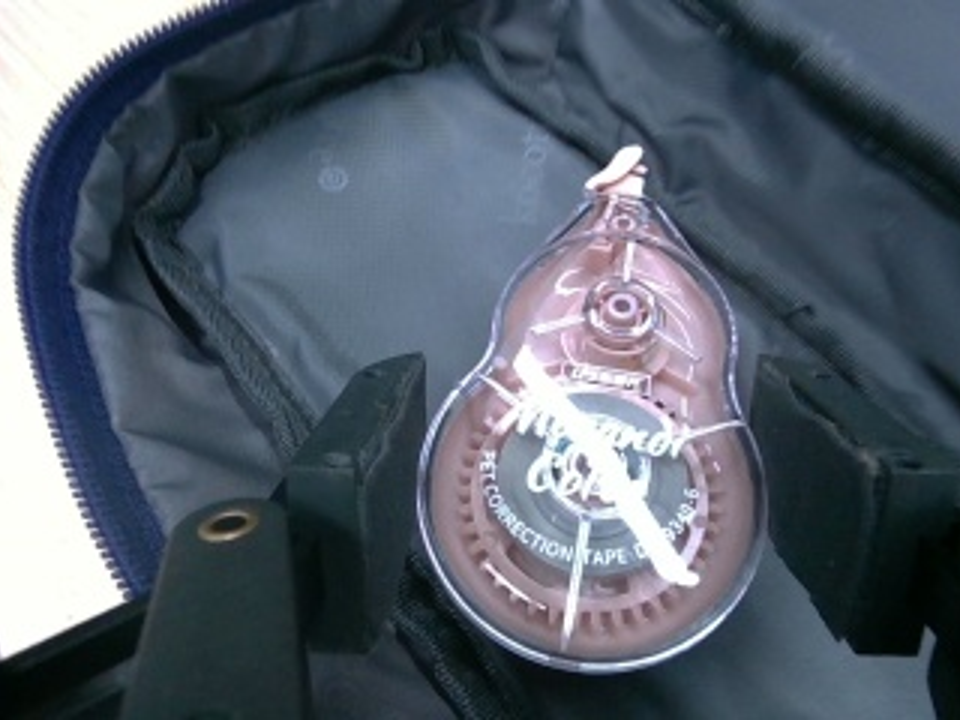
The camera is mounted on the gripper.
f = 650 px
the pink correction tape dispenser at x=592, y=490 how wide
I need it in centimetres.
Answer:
4 centimetres.
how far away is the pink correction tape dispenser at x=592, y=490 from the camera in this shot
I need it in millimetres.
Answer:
80 millimetres.
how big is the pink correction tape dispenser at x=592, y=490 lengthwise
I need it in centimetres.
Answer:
6 centimetres.
